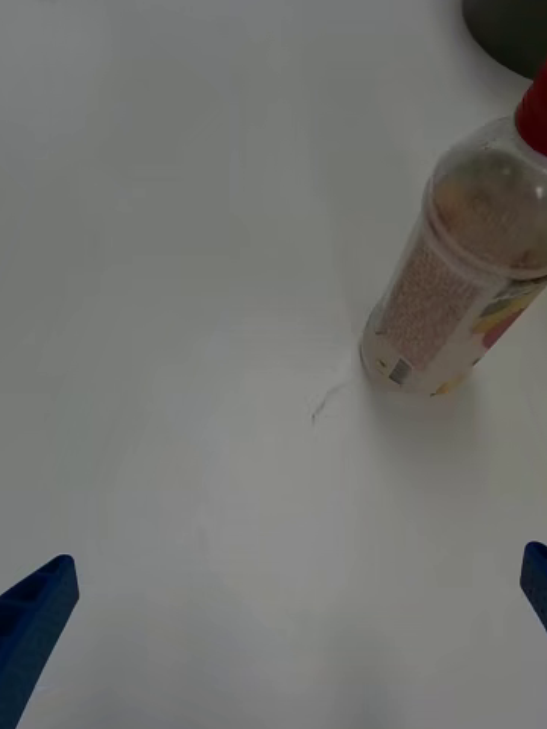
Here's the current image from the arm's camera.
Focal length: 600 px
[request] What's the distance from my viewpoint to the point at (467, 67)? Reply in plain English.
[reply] The distance between the lens and the point at (467, 67) is 0.483 m.
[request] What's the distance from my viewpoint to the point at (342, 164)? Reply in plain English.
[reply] The distance between the lens and the point at (342, 164) is 0.427 m.
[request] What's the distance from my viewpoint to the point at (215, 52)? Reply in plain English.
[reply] The distance between the lens and the point at (215, 52) is 0.455 m.
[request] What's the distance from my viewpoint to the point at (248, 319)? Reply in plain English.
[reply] The distance between the lens and the point at (248, 319) is 0.366 m.
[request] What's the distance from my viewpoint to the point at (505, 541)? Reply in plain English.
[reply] The distance between the lens and the point at (505, 541) is 0.328 m.
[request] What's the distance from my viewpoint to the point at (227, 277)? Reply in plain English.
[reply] The distance between the lens and the point at (227, 277) is 0.376 m.
